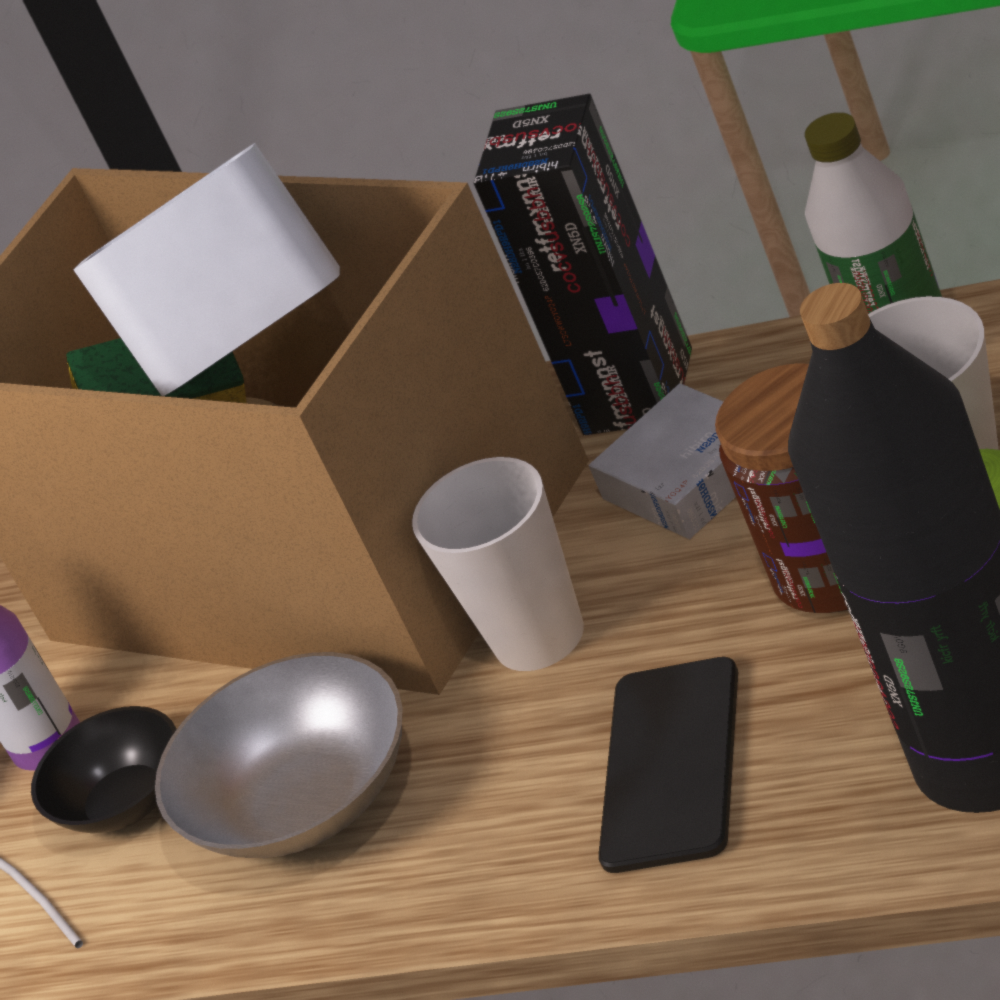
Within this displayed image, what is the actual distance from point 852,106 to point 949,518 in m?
2.14

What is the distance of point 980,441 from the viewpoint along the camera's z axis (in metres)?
1.93

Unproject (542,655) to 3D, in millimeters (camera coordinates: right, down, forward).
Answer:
(24, 89, 1950)

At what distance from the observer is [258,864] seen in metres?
1.92

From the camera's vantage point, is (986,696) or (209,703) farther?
(209,703)

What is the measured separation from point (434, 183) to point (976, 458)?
1.469 ft

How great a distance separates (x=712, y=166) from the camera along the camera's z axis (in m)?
3.87

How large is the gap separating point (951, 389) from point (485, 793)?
0.41 meters

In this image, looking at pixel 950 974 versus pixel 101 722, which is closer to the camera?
pixel 101 722

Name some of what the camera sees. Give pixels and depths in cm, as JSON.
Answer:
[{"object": "cup", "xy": [503, 559], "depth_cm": 189.2}, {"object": "box", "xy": [668, 464], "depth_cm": 200.8}]

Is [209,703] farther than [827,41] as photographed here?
No

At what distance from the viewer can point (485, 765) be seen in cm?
191.3

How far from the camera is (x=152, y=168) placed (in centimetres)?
381.2

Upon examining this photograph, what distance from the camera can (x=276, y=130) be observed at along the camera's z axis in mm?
4256

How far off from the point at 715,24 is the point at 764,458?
1.45 m

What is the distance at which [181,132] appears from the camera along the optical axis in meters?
4.33

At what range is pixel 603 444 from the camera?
209.2 centimetres

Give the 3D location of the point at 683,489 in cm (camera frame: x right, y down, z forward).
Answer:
(10.8, -0.6, 198.6)
